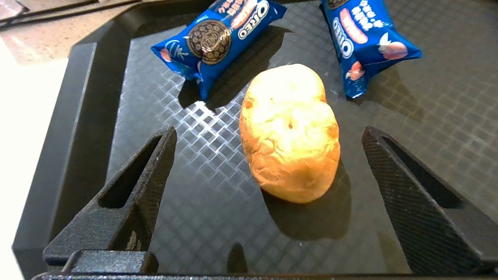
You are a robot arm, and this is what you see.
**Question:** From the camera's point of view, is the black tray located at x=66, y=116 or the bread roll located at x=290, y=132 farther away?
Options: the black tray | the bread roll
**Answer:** the black tray

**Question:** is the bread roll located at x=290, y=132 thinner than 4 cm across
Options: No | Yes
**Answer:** No

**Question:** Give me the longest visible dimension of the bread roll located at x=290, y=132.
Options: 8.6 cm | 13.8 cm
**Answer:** 8.6 cm

